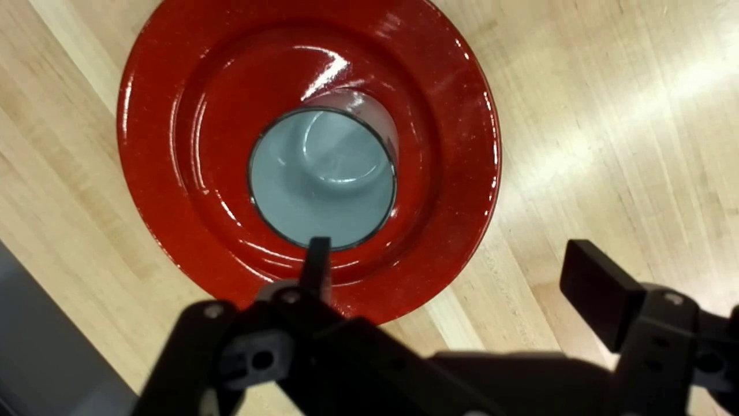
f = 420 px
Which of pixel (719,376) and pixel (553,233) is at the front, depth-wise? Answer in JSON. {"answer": "pixel (719,376)"}
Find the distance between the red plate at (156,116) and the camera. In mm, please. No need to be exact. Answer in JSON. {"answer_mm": 286}
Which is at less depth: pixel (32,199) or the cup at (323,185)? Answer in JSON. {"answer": "cup at (323,185)"}
